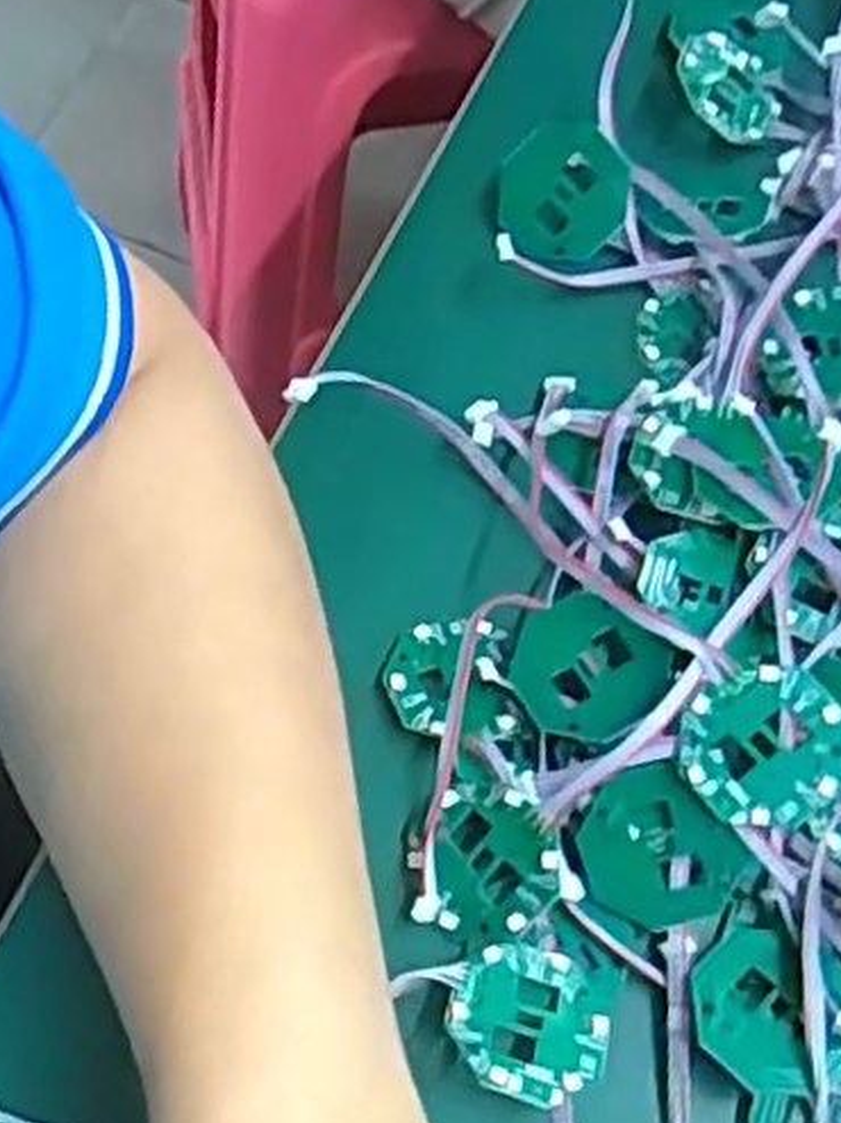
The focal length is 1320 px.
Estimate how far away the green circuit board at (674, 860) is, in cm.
29.3
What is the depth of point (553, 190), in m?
0.360
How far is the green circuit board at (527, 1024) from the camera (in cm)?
28.0
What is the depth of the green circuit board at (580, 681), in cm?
30.1
